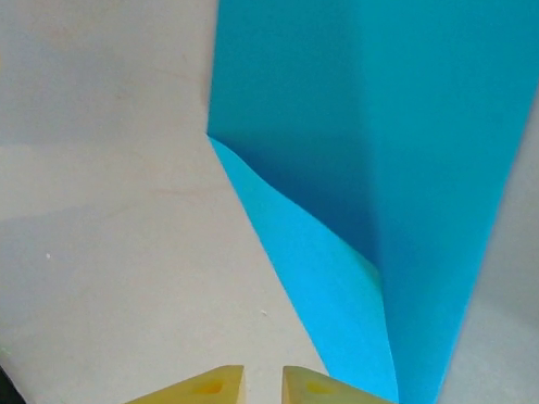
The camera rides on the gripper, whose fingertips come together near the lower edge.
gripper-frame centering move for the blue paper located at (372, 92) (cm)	right 2.9, then up 5.5
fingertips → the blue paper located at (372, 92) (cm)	7.9
